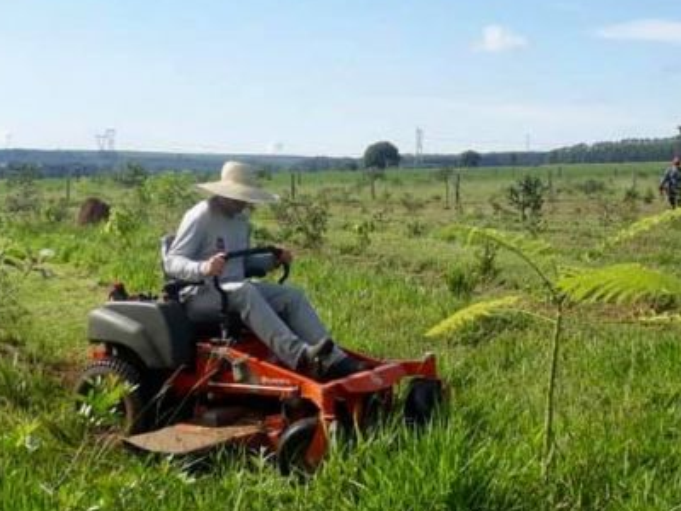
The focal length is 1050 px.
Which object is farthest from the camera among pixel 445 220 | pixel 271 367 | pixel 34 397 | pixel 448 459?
pixel 445 220

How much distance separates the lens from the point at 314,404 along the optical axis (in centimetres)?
514

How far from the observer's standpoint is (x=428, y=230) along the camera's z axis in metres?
20.9

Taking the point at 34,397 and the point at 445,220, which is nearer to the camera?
the point at 34,397

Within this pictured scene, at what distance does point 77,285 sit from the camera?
1278cm

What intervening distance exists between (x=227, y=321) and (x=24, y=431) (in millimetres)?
2774

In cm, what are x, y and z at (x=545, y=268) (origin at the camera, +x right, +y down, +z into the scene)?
(92, 6, 468)

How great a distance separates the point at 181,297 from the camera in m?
5.86

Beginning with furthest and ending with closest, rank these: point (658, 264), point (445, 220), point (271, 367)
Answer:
point (445, 220) → point (658, 264) → point (271, 367)

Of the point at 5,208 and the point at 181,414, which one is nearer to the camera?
the point at 181,414

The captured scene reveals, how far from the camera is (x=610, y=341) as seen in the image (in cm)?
760

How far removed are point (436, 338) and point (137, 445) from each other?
3631mm

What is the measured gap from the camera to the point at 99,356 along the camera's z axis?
610 cm

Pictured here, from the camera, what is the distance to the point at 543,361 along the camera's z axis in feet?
23.4

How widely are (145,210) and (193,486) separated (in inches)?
808

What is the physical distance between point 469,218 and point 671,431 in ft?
65.0

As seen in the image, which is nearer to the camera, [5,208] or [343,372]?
[343,372]

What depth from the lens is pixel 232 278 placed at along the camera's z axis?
19.4 feet

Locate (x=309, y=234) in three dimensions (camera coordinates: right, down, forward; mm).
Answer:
(-490, -334, 16630)

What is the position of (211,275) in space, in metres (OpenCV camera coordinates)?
(-0.66, 0.10, 5.47)

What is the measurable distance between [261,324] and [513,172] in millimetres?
64359

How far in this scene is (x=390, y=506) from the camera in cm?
407

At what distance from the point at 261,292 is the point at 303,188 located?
49023mm
